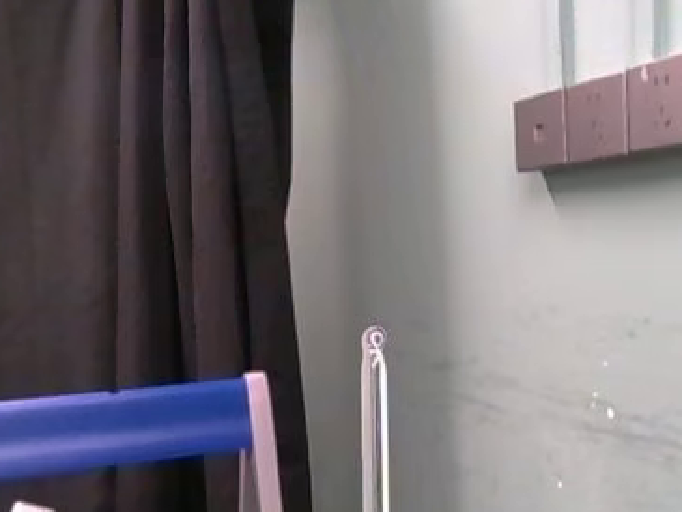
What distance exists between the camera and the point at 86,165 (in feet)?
4.139

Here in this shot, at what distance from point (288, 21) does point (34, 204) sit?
541 mm

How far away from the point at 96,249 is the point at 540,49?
2.534 ft

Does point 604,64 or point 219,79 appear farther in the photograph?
point 219,79

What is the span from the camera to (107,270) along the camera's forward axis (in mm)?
1247

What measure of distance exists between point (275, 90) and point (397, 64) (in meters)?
0.204

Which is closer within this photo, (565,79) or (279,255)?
(565,79)

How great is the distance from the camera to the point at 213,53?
107.1 centimetres

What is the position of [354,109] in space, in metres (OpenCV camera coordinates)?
(0.023, -0.263, 1.363)

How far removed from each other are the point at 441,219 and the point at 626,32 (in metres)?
0.397

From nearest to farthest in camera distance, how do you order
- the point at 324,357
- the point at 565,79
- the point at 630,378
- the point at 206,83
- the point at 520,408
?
1. the point at 630,378
2. the point at 565,79
3. the point at 520,408
4. the point at 206,83
5. the point at 324,357

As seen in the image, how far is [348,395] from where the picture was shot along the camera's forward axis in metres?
1.432

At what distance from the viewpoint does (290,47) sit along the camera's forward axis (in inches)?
51.00

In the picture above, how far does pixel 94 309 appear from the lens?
125.1 centimetres

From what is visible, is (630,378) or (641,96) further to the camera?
(630,378)

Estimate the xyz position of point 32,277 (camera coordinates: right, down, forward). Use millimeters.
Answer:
(-542, 38, 1285)

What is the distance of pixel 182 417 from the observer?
69.8cm

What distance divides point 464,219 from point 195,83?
0.434m

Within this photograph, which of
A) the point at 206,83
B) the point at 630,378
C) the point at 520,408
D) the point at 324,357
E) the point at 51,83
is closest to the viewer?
the point at 630,378

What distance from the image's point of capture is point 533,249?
3.134 ft

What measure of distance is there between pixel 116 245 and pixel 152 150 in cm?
17.4

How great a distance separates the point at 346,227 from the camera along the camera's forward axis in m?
1.406

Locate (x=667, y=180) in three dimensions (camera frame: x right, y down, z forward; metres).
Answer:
(0.339, -0.077, 0.775)
